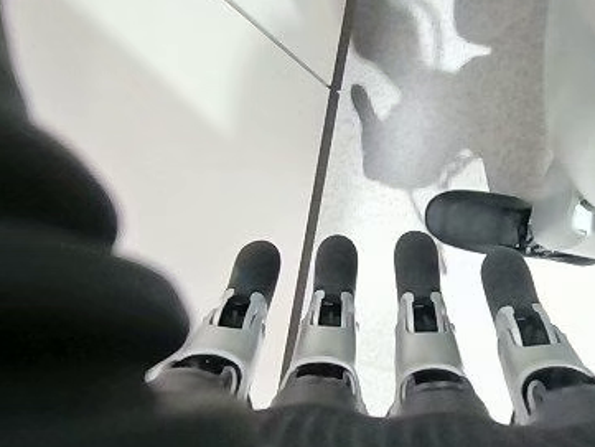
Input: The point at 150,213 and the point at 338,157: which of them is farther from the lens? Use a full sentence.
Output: Out of the point at 150,213 and the point at 338,157, the one further from the camera is the point at 338,157.
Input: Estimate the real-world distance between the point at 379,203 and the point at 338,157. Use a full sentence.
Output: Measured in 3D, the distance from the point at 379,203 to the point at 338,157 is 71 millimetres.
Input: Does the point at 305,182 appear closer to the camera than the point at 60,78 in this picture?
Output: No
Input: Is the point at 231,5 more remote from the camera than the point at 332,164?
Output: No
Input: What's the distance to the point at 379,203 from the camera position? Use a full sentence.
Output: The point at 379,203 has a depth from the camera of 546 millimetres.
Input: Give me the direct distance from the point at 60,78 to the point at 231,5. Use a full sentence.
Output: The point at 60,78 and the point at 231,5 sit about 139 millimetres from each other.
